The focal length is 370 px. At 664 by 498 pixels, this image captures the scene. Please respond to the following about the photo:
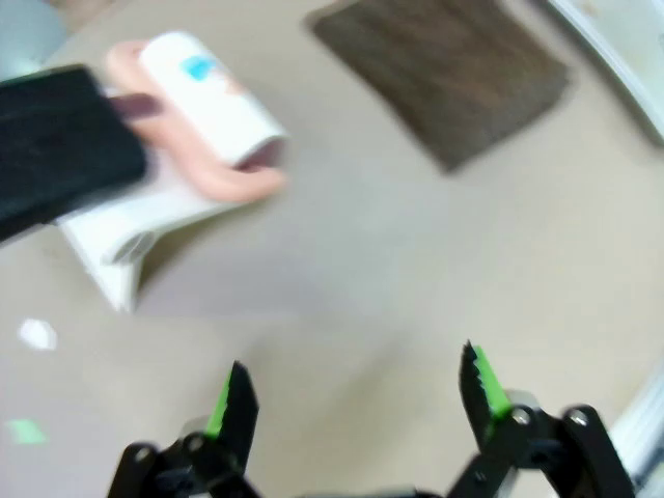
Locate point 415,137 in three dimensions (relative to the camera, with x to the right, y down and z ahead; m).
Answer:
(0.052, -0.090, 0.243)

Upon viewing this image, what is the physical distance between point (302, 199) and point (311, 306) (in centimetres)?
6.9

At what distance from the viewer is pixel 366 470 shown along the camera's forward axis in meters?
0.236

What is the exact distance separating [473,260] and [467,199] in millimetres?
43

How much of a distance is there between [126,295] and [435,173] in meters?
0.218

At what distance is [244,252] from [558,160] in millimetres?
252

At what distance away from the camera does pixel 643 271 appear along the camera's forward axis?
26.8 cm

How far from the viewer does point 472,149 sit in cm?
23.8

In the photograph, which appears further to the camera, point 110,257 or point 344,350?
point 344,350

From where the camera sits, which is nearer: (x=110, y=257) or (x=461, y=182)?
(x=110, y=257)

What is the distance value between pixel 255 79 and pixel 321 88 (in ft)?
0.157

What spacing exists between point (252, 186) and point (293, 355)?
4.40 inches

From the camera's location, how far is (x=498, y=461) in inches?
2.93

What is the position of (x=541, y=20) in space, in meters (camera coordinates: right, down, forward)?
(0.193, -0.238, 0.266)

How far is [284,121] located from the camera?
0.789ft

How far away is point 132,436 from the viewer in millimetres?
218

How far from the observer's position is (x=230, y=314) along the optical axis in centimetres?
23.1

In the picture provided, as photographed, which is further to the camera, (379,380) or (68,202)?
(379,380)

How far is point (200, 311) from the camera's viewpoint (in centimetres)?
22.9

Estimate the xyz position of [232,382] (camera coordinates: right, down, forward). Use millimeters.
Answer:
(-37, 40, 123)

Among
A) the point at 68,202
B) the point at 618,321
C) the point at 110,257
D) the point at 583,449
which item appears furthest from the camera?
the point at 618,321

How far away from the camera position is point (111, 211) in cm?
13.8

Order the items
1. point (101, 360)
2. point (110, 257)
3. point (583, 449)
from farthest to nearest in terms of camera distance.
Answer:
point (101, 360)
point (110, 257)
point (583, 449)
